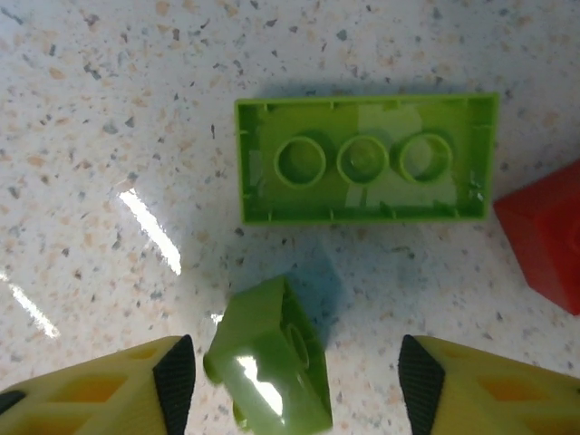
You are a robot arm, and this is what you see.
Operator: How far from the camera would you say the surface at x=532, y=168 is, in m?
Robot: Around 0.101 m
Operator: Find the distance between the surface at x=333, y=64 and the camera. Report lengths in m.
Robot: Around 0.096 m
Operator: Which object lies further away from the lens, the surface at x=165, y=127 or the surface at x=171, y=405?
Robot: The surface at x=165, y=127
